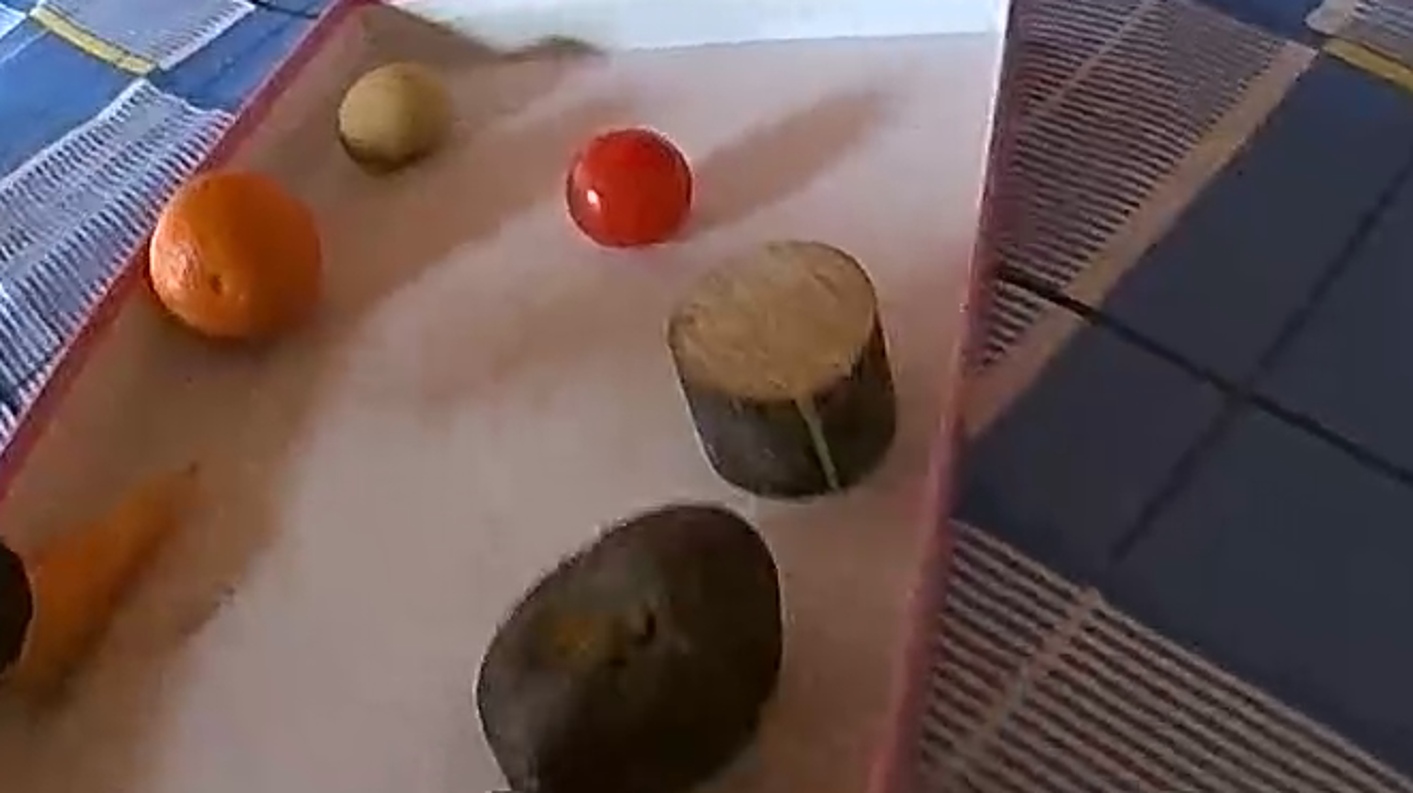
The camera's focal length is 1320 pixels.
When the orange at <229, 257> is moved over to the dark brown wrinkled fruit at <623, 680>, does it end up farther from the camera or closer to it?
Closer
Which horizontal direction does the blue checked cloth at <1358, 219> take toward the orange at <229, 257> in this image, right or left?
Left
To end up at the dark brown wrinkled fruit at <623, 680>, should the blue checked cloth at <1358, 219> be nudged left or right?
Left
